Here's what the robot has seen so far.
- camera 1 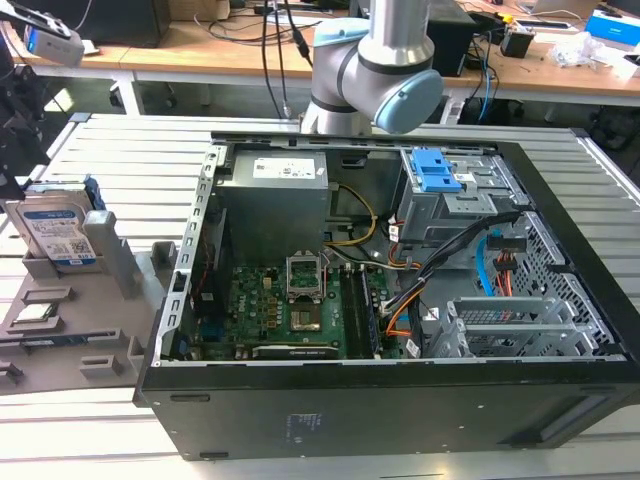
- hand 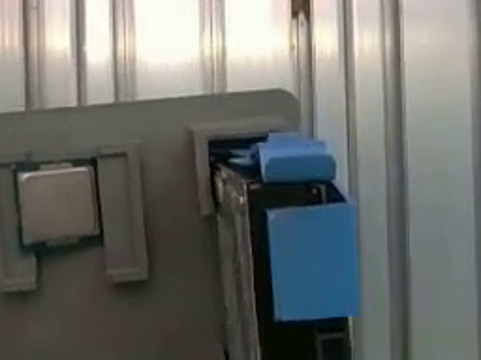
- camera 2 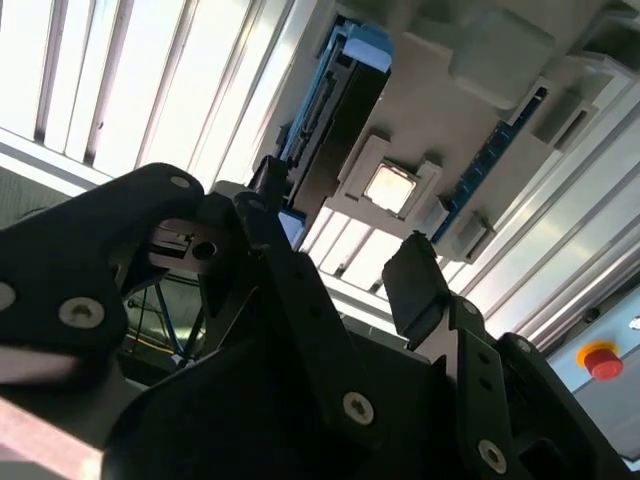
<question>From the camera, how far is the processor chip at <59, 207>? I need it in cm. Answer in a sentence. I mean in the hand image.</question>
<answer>The camera is separated from the processor chip at <59, 207> by 31.3cm.</answer>
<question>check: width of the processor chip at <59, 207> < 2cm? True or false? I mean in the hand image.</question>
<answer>False.</answer>
